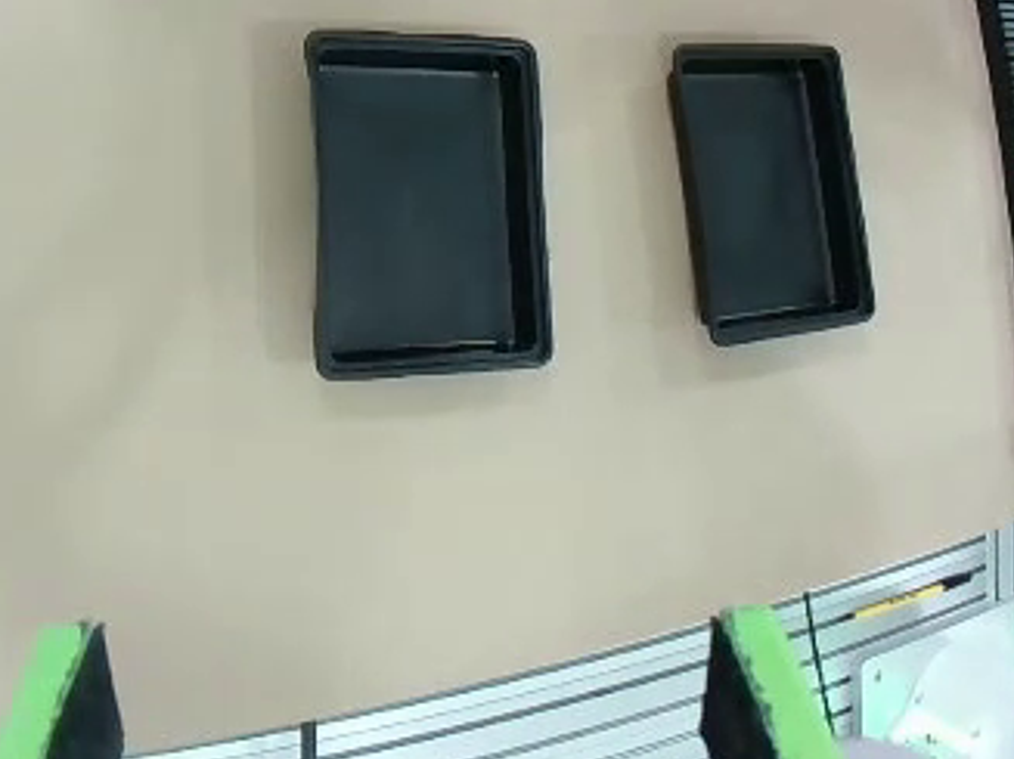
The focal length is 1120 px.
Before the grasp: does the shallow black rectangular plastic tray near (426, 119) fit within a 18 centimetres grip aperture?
Yes
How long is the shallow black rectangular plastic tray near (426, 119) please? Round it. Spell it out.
Nineteen centimetres
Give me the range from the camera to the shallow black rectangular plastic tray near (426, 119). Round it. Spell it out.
Sixty-four centimetres
